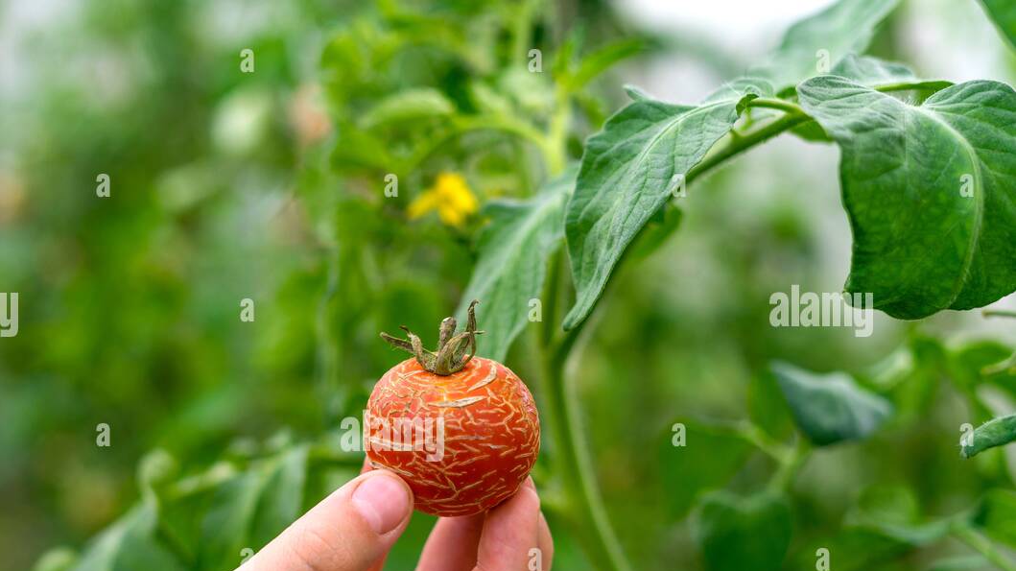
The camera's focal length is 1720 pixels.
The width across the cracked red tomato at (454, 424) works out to 4.2 cm.
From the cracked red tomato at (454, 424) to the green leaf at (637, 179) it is 7.9 cm.
